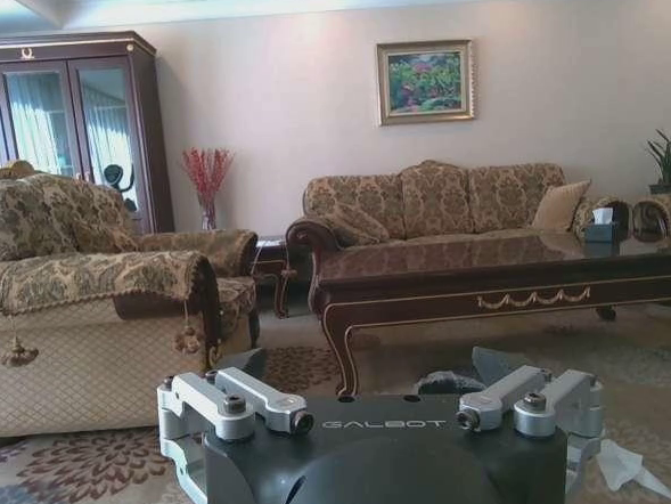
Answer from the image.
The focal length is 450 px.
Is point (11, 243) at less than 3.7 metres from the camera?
yes

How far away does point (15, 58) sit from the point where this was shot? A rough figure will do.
3.2 metres

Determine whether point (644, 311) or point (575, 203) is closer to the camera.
point (644, 311)

